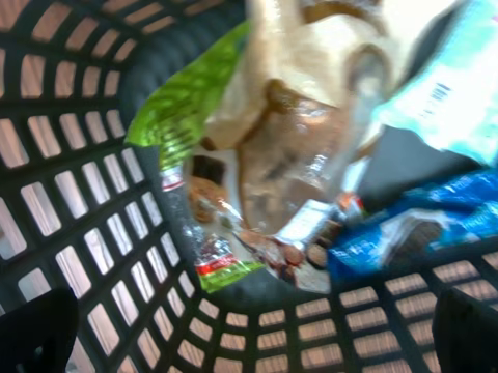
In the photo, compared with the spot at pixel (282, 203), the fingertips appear lower.
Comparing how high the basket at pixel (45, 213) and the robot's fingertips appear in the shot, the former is higher.
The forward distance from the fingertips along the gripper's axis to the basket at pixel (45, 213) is 6.9 centimetres.
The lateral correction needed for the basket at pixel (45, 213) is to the left.
